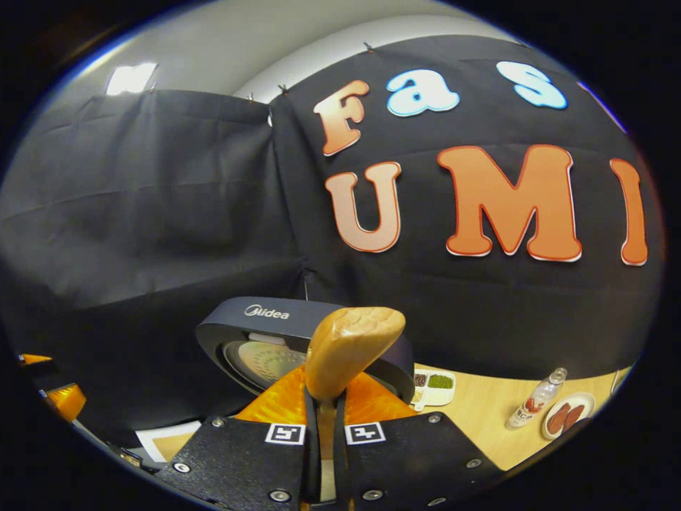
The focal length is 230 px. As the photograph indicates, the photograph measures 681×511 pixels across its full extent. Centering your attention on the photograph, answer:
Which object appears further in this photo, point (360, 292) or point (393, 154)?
point (360, 292)

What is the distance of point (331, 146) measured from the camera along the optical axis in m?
0.701

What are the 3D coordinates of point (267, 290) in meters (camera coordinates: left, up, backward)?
(0.289, -0.159, -0.865)

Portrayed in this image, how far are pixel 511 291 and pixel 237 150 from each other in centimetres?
111.1

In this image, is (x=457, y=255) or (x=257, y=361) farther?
(x=457, y=255)

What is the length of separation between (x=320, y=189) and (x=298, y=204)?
0.119 metres

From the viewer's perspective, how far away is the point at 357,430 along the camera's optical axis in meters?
0.061

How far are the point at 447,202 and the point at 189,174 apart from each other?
2.867 feet

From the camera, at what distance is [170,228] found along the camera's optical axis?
633 mm

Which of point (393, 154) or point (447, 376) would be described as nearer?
point (447, 376)

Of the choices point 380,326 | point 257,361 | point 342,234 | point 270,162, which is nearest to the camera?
point 380,326

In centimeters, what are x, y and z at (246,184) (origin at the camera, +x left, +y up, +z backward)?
(38.3, 33.9, -84.2)

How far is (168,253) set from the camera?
2.070 feet

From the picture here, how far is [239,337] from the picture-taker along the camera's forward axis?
0.140 meters

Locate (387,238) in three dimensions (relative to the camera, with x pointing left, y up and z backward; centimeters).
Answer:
(-13.7, 5.7, -64.5)

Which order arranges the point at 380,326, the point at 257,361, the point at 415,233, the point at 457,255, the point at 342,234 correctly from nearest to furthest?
the point at 380,326 → the point at 257,361 → the point at 457,255 → the point at 415,233 → the point at 342,234

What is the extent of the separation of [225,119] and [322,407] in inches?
45.58

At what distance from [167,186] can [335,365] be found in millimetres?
887

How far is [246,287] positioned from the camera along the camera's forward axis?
2.655 feet

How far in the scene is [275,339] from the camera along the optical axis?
126mm

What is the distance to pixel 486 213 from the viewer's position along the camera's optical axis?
0.447 meters

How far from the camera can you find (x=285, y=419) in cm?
7.1

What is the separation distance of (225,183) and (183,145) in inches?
11.00
